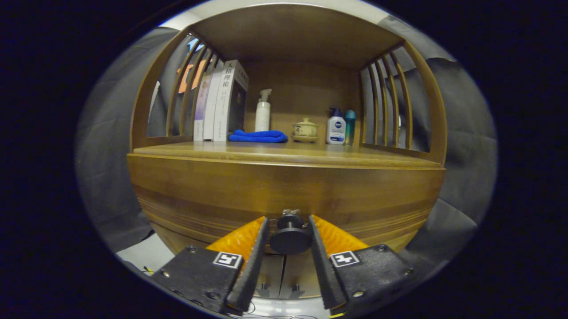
Query: Does the countertop stand books at (222, 102) lie farther from the camera than the white pump bottle at (262, 113)?
Result: no
Query: Does the lotion bottle at (336, 127) lie farther from the camera than the folded blue cloth at (258, 136)?
Result: yes
Query: Does the point at (392, 210) lie farther from the camera than the lidded tea bowl at (305, 130)?
Result: no
Query: Does the point at (246, 180) lie farther from the camera than the point at (285, 68)?
Result: no
Query: How far into the scene is the point at (272, 198), counting from the camera?
Result: ~12.9 cm
Query: Give the depth of the point at (396, 195) relative to the camera.
Result: ~13.6 cm
Query: Need depth of the point at (264, 203) from the camera.
Result: ~13.0 cm
Query: Estimate how far from the lens the point at (285, 209) is.
Result: ~13.1 cm
